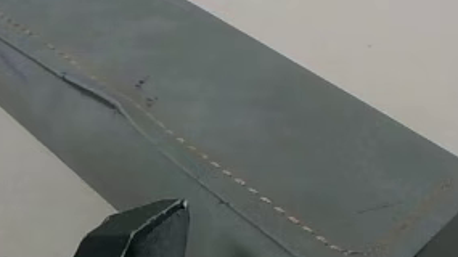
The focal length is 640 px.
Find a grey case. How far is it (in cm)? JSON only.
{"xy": [335, 216], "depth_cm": 11.6}
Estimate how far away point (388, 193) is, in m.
0.122
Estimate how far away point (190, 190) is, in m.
0.124
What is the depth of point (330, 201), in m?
0.119
